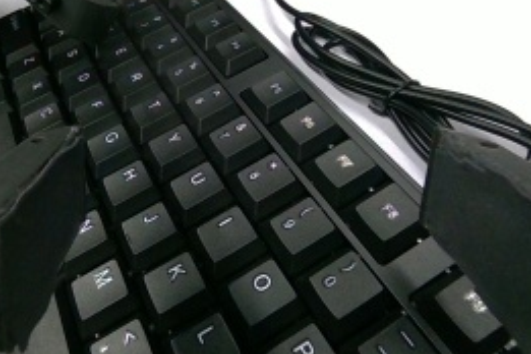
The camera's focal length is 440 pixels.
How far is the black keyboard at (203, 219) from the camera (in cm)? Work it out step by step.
Actual size ~ 10.5 cm
Edge pixels: (59, 307), (356, 127)
Size in the image = sqrt((356 - 59)**2 + (307 - 127)**2) = 347 px
Depth = focal length * actual size / size in the image = 440 * 10.5 / 347 = 13.3 cm
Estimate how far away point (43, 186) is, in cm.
7.4
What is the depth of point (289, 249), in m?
0.119
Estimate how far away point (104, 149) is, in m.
0.156
